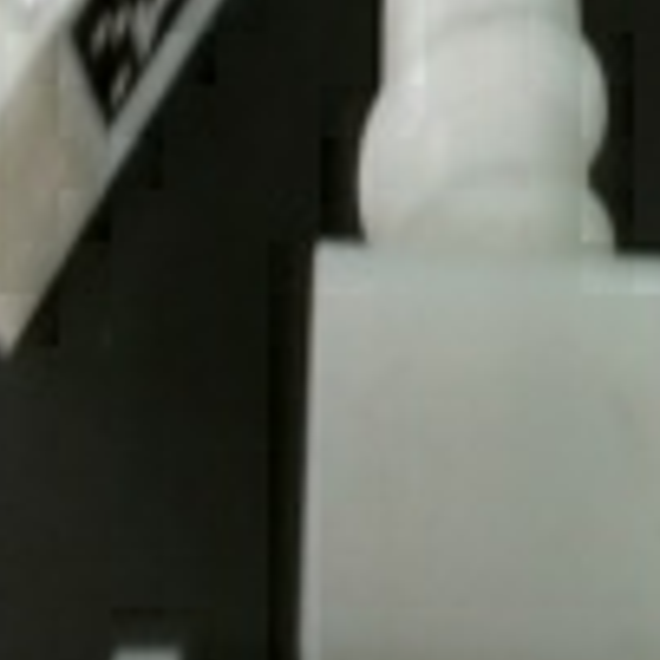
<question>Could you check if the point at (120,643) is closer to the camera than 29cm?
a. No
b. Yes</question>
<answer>b</answer>
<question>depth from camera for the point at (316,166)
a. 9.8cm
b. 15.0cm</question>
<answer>b</answer>
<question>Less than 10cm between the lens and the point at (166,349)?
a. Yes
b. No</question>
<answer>b</answer>
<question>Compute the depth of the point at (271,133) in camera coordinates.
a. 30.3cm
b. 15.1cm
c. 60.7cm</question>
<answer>b</answer>
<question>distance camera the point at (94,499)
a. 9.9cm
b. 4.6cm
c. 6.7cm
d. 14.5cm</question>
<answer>d</answer>
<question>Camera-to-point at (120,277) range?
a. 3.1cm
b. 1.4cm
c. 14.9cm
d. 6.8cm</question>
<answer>c</answer>
